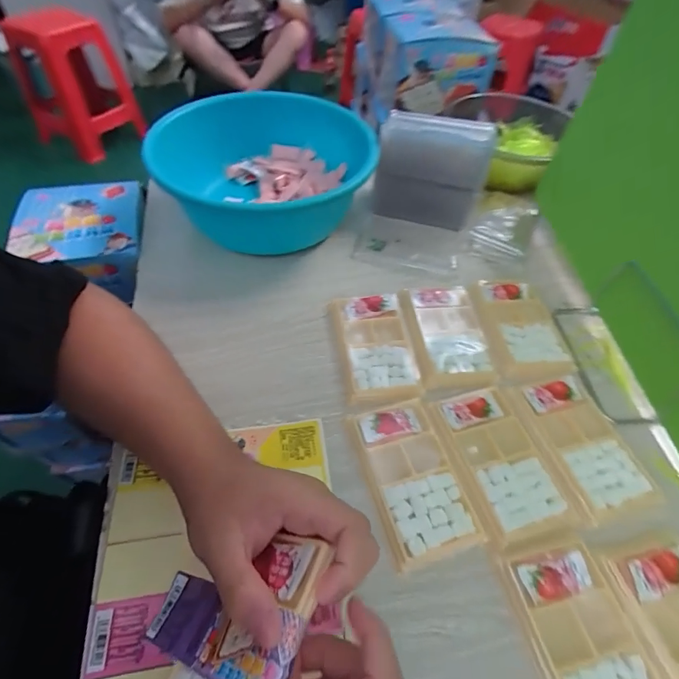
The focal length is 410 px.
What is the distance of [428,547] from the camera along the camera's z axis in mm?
317

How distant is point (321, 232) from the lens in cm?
51.9

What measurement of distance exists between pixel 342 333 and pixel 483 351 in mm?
154

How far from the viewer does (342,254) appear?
53.6 cm

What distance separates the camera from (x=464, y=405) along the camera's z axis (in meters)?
0.395

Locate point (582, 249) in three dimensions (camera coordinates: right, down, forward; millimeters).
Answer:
(545, -202, 909)

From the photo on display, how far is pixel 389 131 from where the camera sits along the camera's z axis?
1.816 feet

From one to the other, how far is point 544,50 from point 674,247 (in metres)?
1.568

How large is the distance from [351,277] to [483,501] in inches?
11.59

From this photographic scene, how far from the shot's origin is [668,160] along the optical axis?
28.81 inches

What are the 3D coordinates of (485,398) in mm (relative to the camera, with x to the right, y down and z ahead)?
(145, 58, 403)

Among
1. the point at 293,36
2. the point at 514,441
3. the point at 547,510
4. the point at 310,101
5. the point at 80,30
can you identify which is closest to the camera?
the point at 547,510

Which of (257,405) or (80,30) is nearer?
(257,405)

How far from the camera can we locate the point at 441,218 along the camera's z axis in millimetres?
577

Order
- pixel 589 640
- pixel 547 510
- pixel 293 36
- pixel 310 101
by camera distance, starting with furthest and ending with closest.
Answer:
pixel 293 36, pixel 310 101, pixel 547 510, pixel 589 640

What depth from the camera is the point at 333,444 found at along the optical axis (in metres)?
0.375

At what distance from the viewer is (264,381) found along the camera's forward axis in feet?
1.359

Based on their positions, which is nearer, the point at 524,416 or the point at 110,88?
the point at 524,416

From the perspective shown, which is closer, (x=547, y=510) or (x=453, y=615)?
(x=453, y=615)

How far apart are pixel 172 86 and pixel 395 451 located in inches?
108.04

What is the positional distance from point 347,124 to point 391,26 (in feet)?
1.133

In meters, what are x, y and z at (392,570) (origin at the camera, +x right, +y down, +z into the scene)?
(0.041, 0.178, 0.313)

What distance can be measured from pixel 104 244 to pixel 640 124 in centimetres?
86.6
